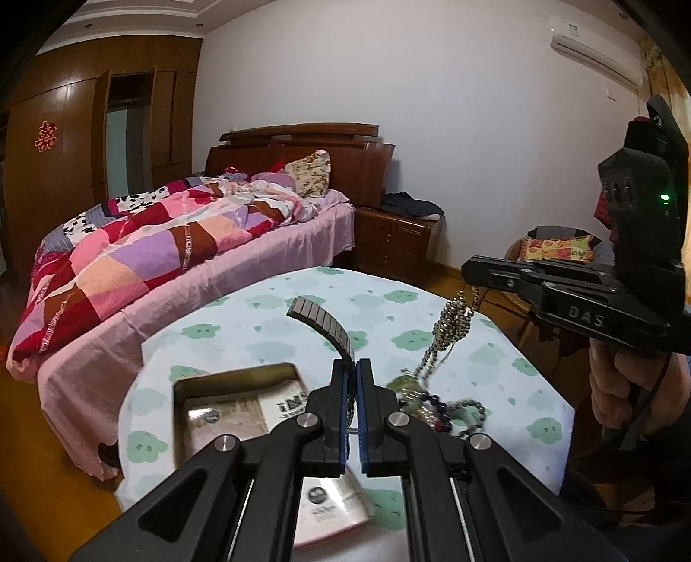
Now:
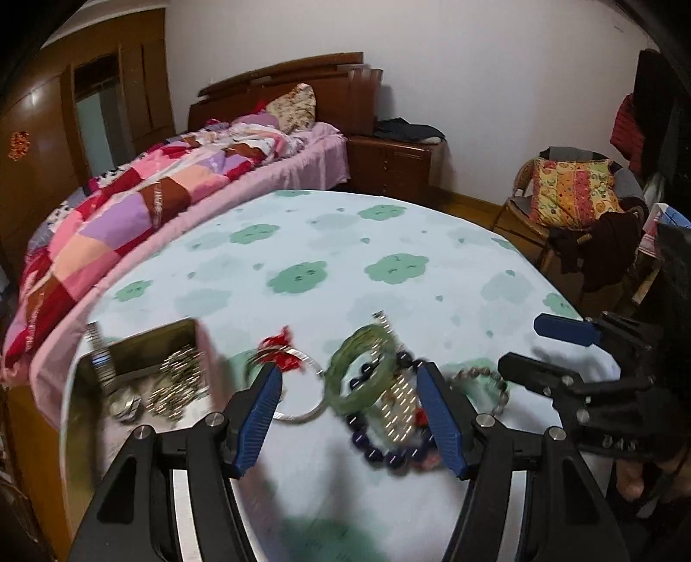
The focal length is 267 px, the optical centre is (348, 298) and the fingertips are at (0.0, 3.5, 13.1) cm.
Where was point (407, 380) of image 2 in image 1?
[429, 406]
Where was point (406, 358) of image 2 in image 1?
[425, 395]
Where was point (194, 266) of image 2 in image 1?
[259, 321]
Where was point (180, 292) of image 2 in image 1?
[250, 340]
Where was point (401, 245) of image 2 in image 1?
[416, 323]
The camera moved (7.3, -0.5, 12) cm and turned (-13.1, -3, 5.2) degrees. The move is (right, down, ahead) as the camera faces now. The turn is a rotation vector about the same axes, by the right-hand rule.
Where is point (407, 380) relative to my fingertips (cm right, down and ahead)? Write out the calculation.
Same point in image 1: (429, 406)
Lens distortion: too large to triangulate
Depth by eye ≈ 16.2 cm
Right of the camera ≈ 3.8 cm
Down from the camera ≈ 5.2 cm
From the fingertips = (right, down, depth) - fingertips = (3.8, 5.2, 16.2) - (0.0, 3.5, 13.1) = (3.8, 1.7, 3.1) cm
Would the fingertips close on that exact spot? no
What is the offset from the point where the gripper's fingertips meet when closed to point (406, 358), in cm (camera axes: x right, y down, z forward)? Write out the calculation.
Same point in image 1: (425, 395)
Lens distortion: too large to triangulate
Depth by eye ≈ 17.6 cm
Right of the camera ≈ 4.0 cm
Down from the camera ≈ 4.1 cm
From the fingertips = (right, down, depth) - fingertips = (4.0, 4.1, 17.6) - (0.0, 3.5, 13.1) = (4.0, 0.6, 4.5) cm
Would the fingertips close on that exact spot? no
